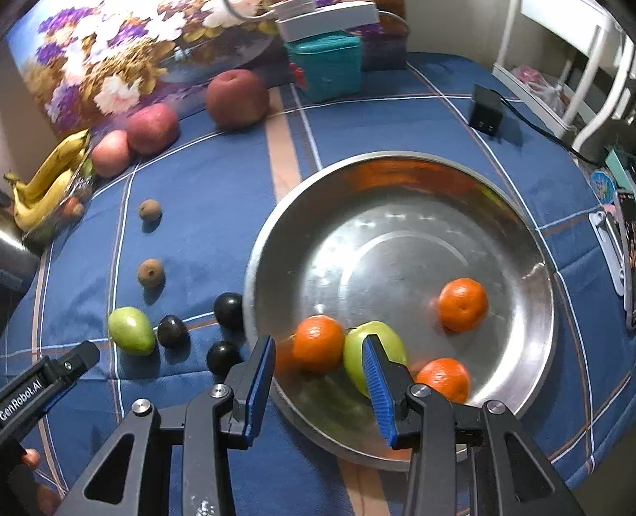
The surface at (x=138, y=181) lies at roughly 27 cm from the camera.
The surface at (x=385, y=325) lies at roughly 16 cm from the camera.
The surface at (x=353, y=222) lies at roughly 21 cm from the camera.
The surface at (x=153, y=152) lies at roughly 29 cm from the camera.
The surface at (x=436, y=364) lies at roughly 14 cm from the camera.
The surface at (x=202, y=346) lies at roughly 18 cm from the camera.
